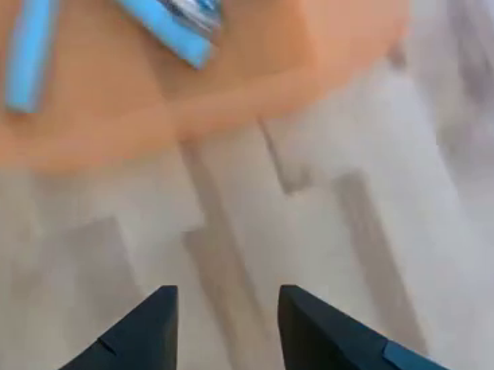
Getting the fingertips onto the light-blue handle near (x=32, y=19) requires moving 94 mm to the left, 80 mm up and 150 mm forward.
